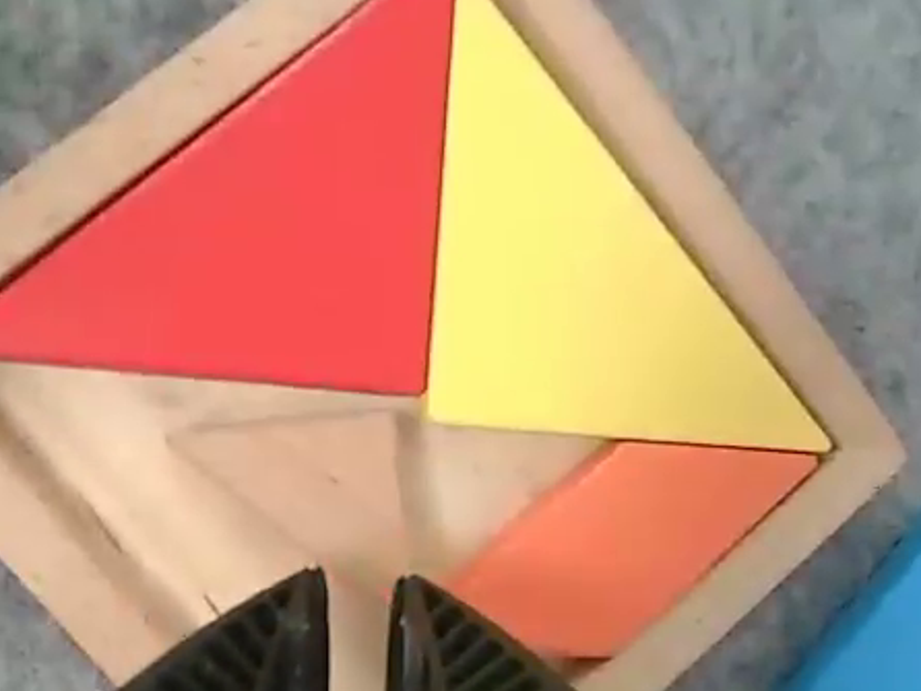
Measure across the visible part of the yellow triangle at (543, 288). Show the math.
Physical size ~ 4.4 cm
Edge pixels: (428, 378), (649, 208)
Size in the image = sqrt((649 - 428)**2 + (378 - 208)**2) = 279 px
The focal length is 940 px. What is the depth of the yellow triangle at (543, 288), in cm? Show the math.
Depth = focal length * physical size / size in the image = 940 * 4.4 / 279 = 14.8 cm
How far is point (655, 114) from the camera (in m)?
0.148
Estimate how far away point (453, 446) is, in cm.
15.0
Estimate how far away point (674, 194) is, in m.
0.149
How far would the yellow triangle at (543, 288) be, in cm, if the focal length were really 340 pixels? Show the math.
Depth = focal length * physical size / size in the image = 340 * 4.4 / 279 = 5.4 cm
